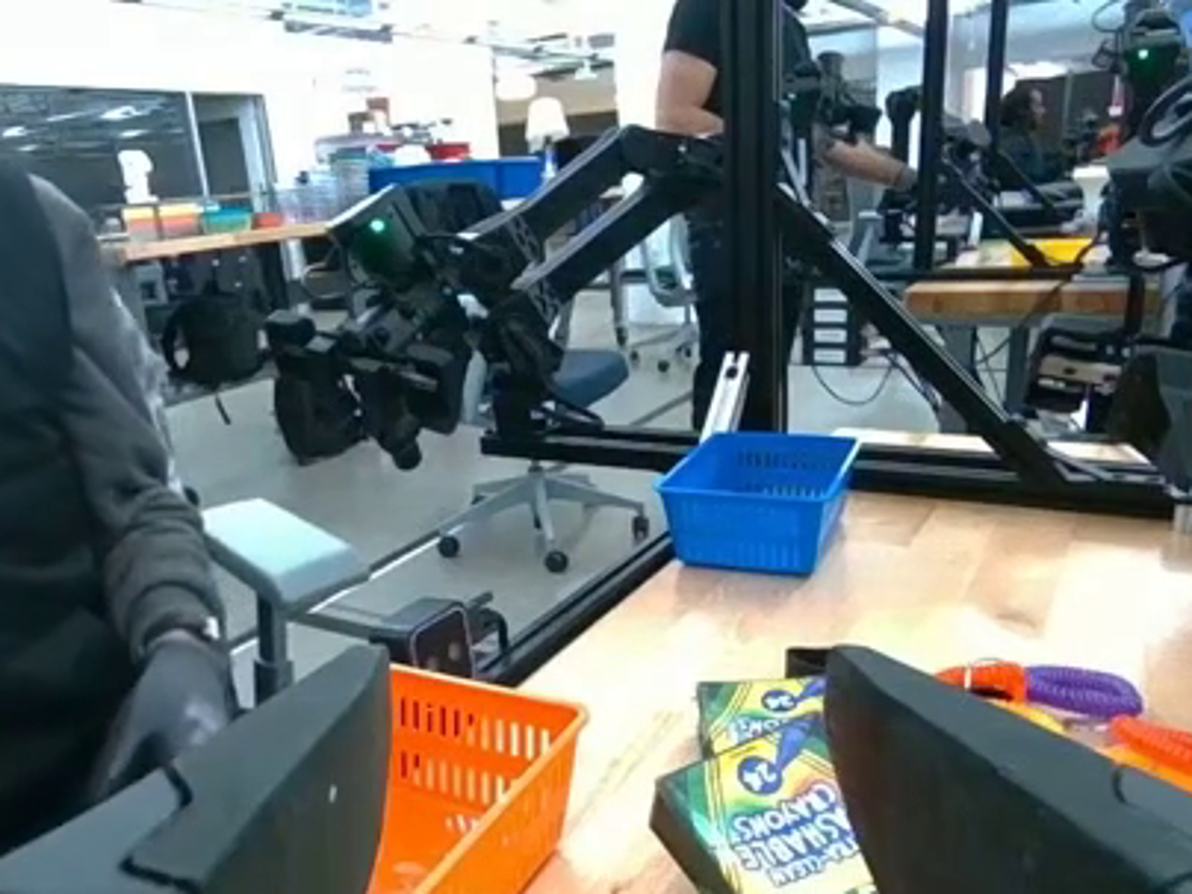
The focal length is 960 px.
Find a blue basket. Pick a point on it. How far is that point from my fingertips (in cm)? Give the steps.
Where the fingertips would meet: pixel (622, 688), depth ≈ 10.9 cm
Blue basket: pixel (753, 529), depth ≈ 61.1 cm
Ahead = object depth − fingertip depth = 61.1 − 10.9 = 50.2 cm
Right of the fingertips ≈ 13.2 cm
Down from the fingertips ≈ -1.6 cm
Total distance = √(ahead² + right² + down²) = √(50.2² + 13.2² + (-1.6)²) = 51.9 cm
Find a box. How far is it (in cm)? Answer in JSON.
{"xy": [753, 830], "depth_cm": 31.7}
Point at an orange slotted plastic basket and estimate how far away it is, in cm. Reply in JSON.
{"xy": [485, 742], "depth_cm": 39.5}
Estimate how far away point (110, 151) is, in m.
3.946
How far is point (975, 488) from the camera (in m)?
0.716
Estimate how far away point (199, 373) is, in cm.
388.6
